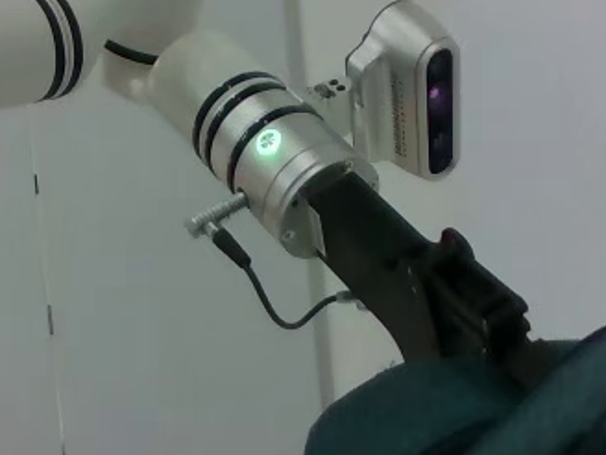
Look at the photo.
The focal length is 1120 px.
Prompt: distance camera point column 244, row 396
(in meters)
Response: about 1.580 m

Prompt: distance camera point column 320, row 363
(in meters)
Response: about 1.596 m

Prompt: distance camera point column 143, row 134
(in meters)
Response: about 1.574 m

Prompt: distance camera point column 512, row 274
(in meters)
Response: about 1.051 m

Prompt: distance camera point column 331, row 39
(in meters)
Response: about 1.472 m

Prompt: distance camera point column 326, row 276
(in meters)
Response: about 1.589 m

